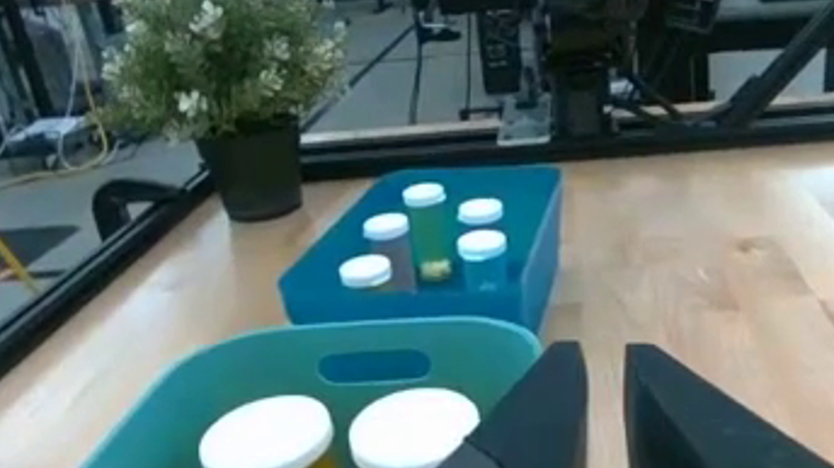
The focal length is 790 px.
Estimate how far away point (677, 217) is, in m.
0.597
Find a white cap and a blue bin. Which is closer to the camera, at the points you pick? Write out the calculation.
White cap: at (272, 435), depth ≈ 27.3 cm
Blue bin: at (321, 301), depth ≈ 38.2 cm
Depths: 27.3 < 38.2
Closer: white cap
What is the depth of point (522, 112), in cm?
82.2
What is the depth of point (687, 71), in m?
1.121
